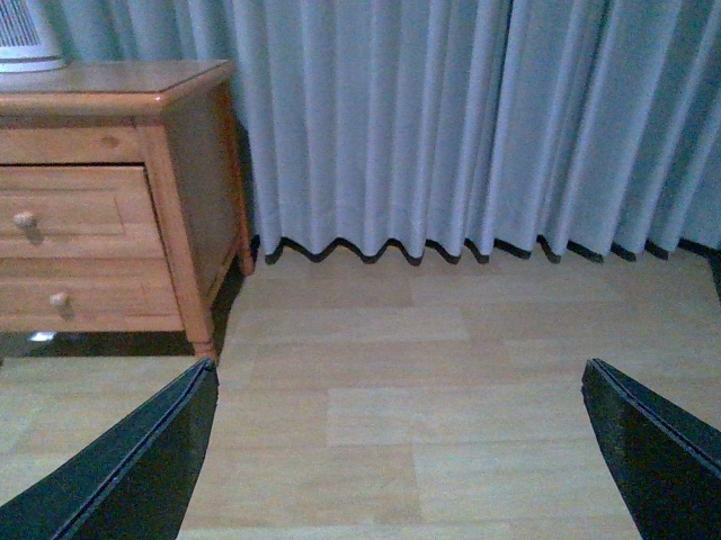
Figure out whether pixel x=512, y=249 or pixel x=46, y=159 is nearer the camera.
pixel x=46, y=159
Figure out whether pixel x=251, y=507 or pixel x=294, y=294 is nearer the camera.
pixel x=251, y=507
Figure out whether pixel x=344, y=98 or pixel x=468, y=257 is nearer the camera.
pixel x=344, y=98
Distance of pixel x=423, y=225 from the lens?
43.6 inches
I'm wondering how far pixel x=251, y=507 is from pixel x=46, y=159.
22.1 inches
